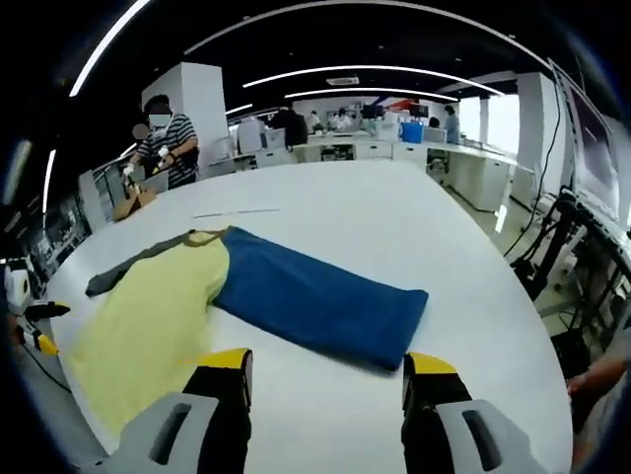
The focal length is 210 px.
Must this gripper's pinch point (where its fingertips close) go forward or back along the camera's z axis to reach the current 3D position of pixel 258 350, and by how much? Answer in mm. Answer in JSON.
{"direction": "forward", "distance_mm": 46}

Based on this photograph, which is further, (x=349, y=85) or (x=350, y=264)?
(x=349, y=85)

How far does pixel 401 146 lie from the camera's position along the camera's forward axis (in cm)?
190.5

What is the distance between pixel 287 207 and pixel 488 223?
2453mm

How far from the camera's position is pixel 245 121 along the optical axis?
200.7 centimetres

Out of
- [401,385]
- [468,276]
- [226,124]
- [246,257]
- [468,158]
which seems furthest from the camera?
[226,124]

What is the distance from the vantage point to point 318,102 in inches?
182.18

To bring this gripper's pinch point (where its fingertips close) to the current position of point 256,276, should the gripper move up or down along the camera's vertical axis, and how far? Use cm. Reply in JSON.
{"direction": "up", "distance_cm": 2.8}

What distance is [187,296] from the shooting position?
22.8 centimetres

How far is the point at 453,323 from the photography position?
0.181 metres

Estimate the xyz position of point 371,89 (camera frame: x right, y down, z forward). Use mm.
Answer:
(1285, -4515, 4252)

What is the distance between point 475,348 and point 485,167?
8.833ft

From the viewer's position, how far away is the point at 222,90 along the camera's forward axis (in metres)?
2.363

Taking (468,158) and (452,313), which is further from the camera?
(468,158)

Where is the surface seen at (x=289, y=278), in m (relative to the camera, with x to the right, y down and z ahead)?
(-0.043, 0.029, 0.260)

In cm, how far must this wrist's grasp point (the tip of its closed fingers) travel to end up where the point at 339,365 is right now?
4.6

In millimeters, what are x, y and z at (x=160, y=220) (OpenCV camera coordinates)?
(-603, -129, 591)

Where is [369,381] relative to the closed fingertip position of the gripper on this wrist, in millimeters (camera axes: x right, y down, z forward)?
(25, 44, 14)

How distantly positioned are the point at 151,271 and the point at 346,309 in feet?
1.123

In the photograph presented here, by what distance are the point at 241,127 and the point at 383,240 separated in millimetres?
2544

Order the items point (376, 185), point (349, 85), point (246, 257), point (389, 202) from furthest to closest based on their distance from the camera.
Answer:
point (349, 85), point (376, 185), point (389, 202), point (246, 257)

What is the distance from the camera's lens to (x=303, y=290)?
0.240m

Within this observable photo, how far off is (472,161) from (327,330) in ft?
9.821

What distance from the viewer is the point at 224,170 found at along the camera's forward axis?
261.9 centimetres

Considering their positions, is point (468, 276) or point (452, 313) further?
point (468, 276)

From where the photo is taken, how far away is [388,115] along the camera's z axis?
1850mm

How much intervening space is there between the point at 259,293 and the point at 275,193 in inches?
17.05
